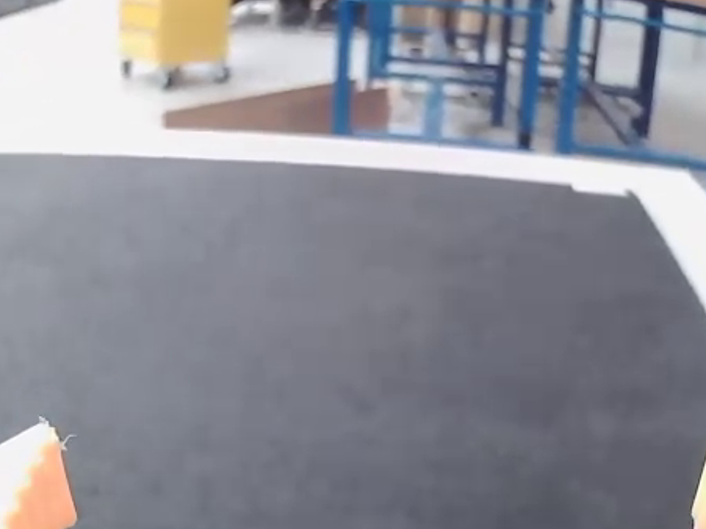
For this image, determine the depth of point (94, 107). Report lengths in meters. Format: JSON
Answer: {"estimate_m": 4.33}
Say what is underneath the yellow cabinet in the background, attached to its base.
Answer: Small dark wheels
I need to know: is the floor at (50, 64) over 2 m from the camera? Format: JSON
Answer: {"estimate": true}
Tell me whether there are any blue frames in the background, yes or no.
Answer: Yes, there are
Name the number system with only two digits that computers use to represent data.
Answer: Binary
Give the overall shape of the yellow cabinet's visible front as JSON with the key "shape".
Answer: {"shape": "rectangular"}
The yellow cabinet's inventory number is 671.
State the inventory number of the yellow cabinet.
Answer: The yellow cabinet's inventory number is 671.
